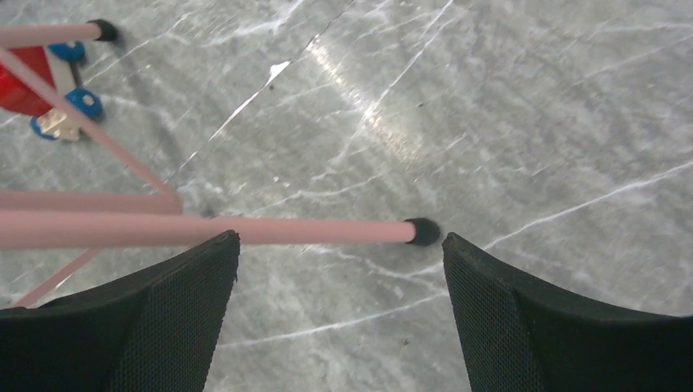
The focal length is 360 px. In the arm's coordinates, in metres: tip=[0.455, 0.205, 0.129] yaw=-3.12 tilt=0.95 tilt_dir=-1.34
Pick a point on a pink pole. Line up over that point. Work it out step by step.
Pink pole: pixel (18, 36)
Spot straight below the gripper: (376, 230)
Gap right in the image ≈ -0.315 m
Gap up in the image ≈ 0.164 m
Image right, in the arm's axes = (cos(yaw), sin(yaw)) = (cos(-3.12), sin(-3.12)) = (-1.000, -0.022)
Image up, in the arm's axes = (-sin(yaw), cos(yaw)) = (0.022, -1.000)
Move = gap right × image right + gap up × image up = -0.315 × (-1.000, -0.022) + 0.164 × (0.022, -1.000) = (0.319, -0.157) m
Target = tip + move = (0.455, 0.205) + (0.319, -0.157) = (0.774, 0.048) m
Length of the move = √(0.319² + (-0.157)²) = 0.356 m
Lined up to begin with (within 0.02 m)? 0.356 ≥ 0.02, so no
